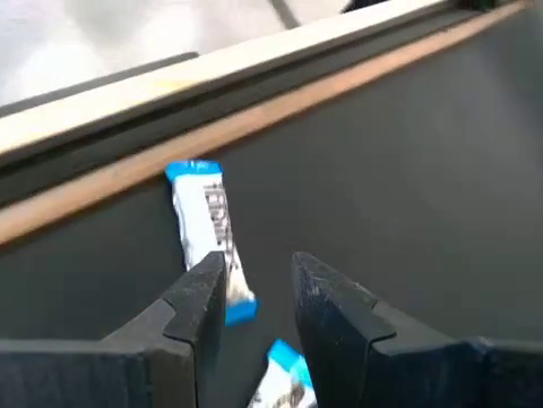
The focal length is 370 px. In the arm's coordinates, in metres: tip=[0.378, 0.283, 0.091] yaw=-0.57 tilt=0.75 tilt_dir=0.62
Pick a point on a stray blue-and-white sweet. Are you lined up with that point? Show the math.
Stray blue-and-white sweet: at (195, 175)
Going straight down, the gripper lands at: (188, 299)
Offset right in the image ≈ -0.002 m
Offset up in the image ≈ 0.066 m
Image right, in the arm's axes = (cos(yaw), sin(yaw)) = (cos(-0.57), sin(-0.57)) = (0.842, -0.540)
Image up, in the arm's axes = (-sin(yaw), cos(yaw)) = (0.540, 0.842)
Move = offset right · image right + offset up · image up = -0.002 · (0.842, -0.540) + 0.066 · (0.540, 0.842) = (0.034, 0.057) m
Goal = tip + move = (0.378, 0.283) + (0.034, 0.057) = (0.412, 0.340) m
Distance to move = √(0.034² + 0.057²) = 0.066 m
Lined up (within 0.02 m)? 0.066 ≥ 0.02, so no
